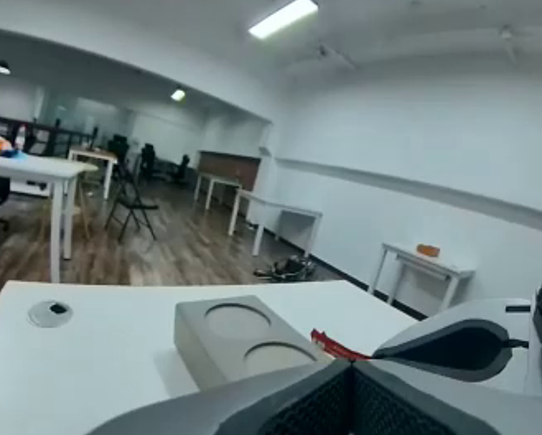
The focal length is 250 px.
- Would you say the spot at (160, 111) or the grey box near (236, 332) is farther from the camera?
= spot at (160, 111)
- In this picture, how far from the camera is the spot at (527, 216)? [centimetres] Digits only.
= 143.5
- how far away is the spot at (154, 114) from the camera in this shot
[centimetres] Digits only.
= 574.0
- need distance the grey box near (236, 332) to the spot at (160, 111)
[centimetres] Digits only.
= 662.6
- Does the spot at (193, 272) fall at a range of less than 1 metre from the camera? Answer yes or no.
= no
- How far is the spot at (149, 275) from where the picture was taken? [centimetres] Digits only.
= 204.2
